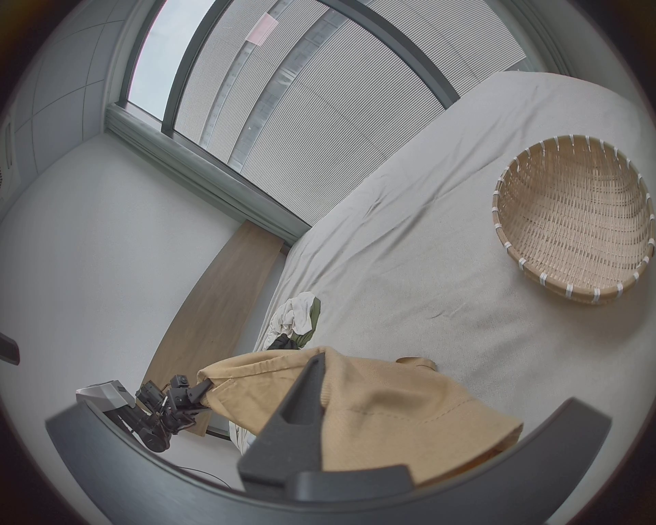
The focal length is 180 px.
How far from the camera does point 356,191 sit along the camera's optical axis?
40.48 inches

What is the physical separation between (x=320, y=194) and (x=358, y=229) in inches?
28.46

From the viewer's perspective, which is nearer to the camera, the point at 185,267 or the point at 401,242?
the point at 401,242

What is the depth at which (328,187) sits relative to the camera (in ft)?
4.073

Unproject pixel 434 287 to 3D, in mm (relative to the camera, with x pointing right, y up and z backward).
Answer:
(204, -47, -306)

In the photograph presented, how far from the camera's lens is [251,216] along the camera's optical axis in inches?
53.68

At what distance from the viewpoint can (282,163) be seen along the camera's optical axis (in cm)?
116.8

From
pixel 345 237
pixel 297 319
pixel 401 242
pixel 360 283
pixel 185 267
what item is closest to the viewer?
pixel 401 242

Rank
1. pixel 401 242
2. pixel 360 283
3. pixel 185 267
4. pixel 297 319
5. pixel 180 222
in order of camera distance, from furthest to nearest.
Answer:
pixel 180 222 → pixel 185 267 → pixel 297 319 → pixel 360 283 → pixel 401 242

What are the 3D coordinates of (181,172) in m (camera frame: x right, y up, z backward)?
(-1.192, 0.739, -1.090)

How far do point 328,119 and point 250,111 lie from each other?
55.0cm

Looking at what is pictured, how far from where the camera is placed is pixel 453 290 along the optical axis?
0.877ft

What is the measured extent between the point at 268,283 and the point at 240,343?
1.646 feet

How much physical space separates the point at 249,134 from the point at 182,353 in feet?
4.786

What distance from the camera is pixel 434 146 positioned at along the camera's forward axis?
56.5cm

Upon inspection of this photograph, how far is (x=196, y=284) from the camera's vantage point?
94.6 cm

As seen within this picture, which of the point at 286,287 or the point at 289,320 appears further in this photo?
the point at 286,287

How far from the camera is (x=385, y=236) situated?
0.524 metres

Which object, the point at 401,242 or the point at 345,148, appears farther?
the point at 345,148

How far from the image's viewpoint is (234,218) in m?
1.408

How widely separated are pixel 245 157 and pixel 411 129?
118.9 cm

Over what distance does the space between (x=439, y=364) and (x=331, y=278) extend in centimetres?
47.6

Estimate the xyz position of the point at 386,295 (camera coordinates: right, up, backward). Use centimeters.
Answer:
(13.8, -7.5, -40.0)
